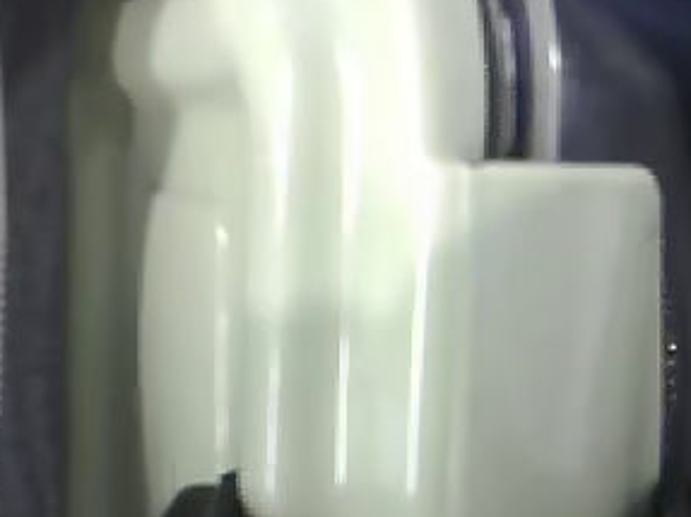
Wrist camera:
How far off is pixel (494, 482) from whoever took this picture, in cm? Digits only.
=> 9.4
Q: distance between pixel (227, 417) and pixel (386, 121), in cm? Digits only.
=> 3.5
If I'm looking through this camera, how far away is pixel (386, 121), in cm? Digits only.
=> 9.6
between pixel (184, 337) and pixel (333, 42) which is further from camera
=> pixel (184, 337)
